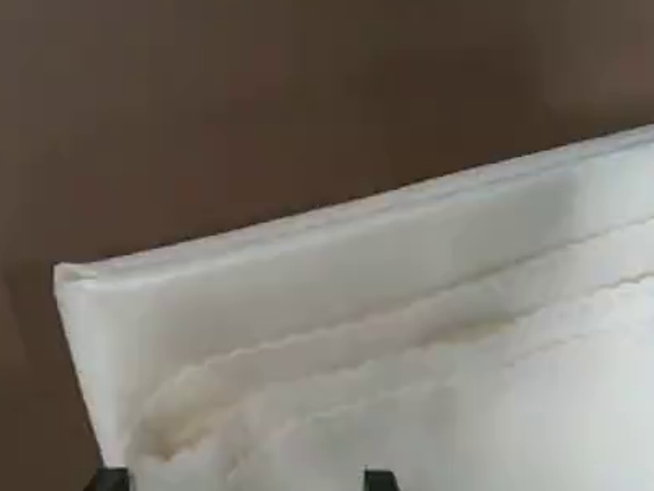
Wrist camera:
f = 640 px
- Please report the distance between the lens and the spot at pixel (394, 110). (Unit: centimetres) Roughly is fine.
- In camera coordinates, the spot at pixel (394, 110) has a depth of 18 centimetres.
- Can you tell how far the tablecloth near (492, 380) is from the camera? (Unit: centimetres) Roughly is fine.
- The tablecloth near (492, 380) has a depth from the camera of 18 centimetres.
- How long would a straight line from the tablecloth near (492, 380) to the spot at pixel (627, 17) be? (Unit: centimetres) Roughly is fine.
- From the tablecloth near (492, 380) to the spot at pixel (627, 17) it is 11 centimetres.
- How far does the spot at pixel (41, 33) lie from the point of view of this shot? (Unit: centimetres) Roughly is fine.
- The depth of the spot at pixel (41, 33) is 15 centimetres.
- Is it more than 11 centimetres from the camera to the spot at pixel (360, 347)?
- Yes
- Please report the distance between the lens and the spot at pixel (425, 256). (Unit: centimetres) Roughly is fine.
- Relative to the camera, the spot at pixel (425, 256) sits at a depth of 17 centimetres.
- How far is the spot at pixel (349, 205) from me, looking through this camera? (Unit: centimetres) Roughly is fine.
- In this image, the depth of the spot at pixel (349, 205) is roughly 17 centimetres.
